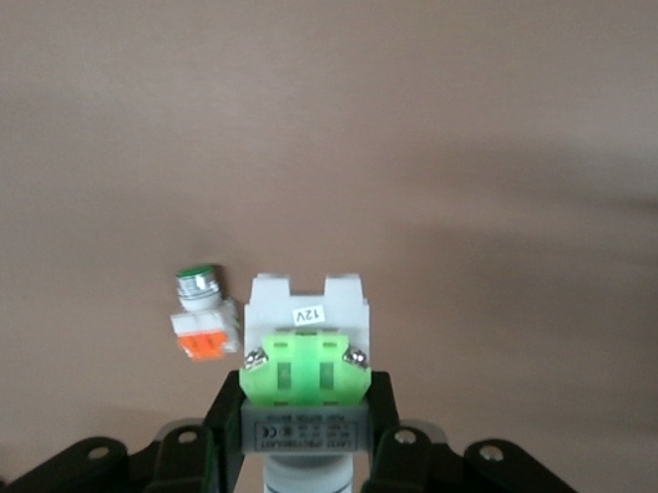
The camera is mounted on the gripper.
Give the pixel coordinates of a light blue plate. no light blue plate in view
Not the pixel distance, the real one: how far is the spot at x=0, y=263 from the spot at x=557, y=458? 0.454 m
Estimate the real-world distance between the spot at x=49, y=3 and the orange-red block located at x=205, y=320. 0.242 m
How far into the scene is the bright green block, counting from the camera? 0.145 m
